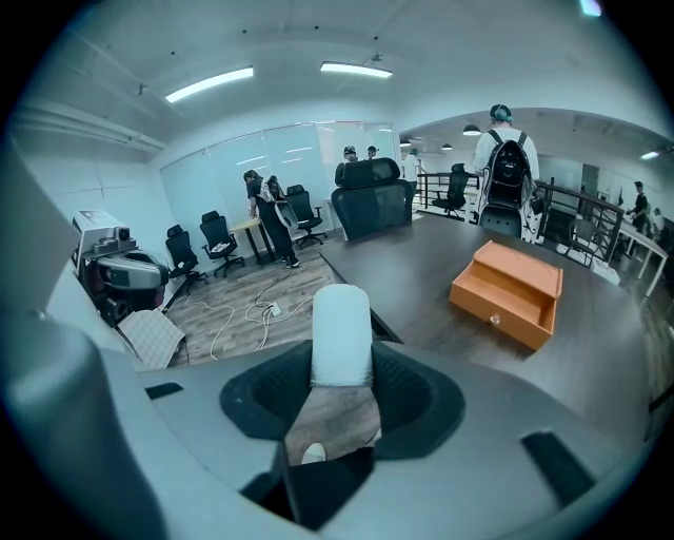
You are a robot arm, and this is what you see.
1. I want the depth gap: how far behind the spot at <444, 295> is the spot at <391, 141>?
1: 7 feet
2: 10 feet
2: 10 feet
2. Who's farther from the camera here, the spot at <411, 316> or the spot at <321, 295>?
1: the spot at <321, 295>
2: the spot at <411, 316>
2: the spot at <411, 316>
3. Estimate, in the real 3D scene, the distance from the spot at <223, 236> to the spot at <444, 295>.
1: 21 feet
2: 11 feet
2: 11 feet
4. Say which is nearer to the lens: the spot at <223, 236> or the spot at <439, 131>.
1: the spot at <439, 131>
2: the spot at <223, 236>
2: the spot at <223, 236>
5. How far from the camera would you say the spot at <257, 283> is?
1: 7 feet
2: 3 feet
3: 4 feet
1: 7 feet
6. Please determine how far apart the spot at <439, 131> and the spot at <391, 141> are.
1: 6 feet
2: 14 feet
1: 6 feet
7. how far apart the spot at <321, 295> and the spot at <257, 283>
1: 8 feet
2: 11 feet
1: 8 feet
